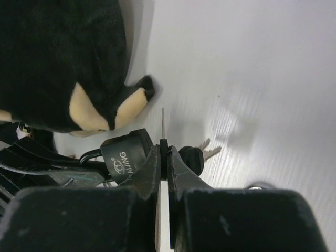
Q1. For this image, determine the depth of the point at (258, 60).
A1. 18.5 cm

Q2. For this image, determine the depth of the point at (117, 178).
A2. 20.8 cm

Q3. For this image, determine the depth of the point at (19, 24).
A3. 20.5 cm

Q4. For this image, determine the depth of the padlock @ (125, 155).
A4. 20.0 cm

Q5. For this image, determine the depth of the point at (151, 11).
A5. 25.5 cm

